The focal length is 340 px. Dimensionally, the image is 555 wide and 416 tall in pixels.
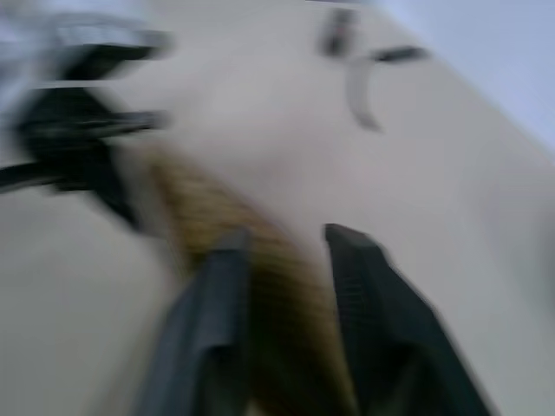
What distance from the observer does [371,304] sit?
2.65 inches

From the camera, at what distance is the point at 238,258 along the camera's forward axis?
0.077 m

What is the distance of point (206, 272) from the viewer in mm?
72

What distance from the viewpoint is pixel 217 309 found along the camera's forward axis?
63 millimetres

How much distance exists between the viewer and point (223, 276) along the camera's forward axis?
0.230 feet
